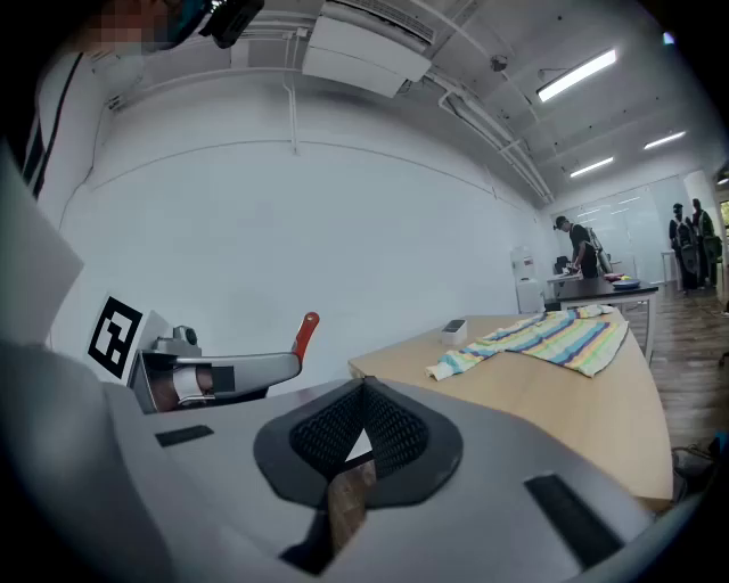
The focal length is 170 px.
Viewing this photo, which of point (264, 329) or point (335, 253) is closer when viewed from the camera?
point (264, 329)

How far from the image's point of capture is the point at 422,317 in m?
1.072

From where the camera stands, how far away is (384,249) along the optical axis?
101.6cm

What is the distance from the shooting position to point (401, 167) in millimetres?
1193

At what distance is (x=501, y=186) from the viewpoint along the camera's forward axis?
2.094m

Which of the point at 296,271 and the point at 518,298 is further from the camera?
the point at 518,298

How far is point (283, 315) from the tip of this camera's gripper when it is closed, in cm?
73.9

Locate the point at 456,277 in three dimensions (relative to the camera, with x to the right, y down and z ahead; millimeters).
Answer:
(714, -100, 1262)

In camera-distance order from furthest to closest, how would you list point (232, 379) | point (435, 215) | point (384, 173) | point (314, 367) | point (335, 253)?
point (435, 215) > point (384, 173) > point (335, 253) > point (314, 367) > point (232, 379)

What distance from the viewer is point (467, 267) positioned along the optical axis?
4.413 ft

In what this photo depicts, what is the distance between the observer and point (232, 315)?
65.0 cm

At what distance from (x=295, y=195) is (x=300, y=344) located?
36.72 inches

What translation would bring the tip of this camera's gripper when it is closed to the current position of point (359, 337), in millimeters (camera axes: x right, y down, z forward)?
(-25, 198, 777)

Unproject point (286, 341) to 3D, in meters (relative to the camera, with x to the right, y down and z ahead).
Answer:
(-0.361, 0.234, 0.730)

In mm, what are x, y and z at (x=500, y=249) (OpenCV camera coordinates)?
(1574, -467, 1680)

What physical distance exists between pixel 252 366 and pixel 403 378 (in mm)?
499

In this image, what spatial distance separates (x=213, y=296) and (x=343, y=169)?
103.1 centimetres

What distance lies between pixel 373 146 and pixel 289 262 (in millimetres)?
1117

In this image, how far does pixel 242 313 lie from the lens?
2.190 feet

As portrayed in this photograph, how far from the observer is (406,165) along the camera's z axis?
1221 mm

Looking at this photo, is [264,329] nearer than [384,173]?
Yes

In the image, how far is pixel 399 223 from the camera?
1.093 meters

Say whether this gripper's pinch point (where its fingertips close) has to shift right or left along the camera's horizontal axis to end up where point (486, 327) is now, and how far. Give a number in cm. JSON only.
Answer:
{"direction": "right", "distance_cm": 65.7}

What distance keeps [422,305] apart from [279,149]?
4.370 feet

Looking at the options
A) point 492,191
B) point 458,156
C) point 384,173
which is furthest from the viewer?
point 492,191

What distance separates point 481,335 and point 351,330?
64.0 centimetres

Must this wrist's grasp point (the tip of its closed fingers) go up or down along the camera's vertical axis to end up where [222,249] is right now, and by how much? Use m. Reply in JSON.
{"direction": "up", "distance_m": 0.240}
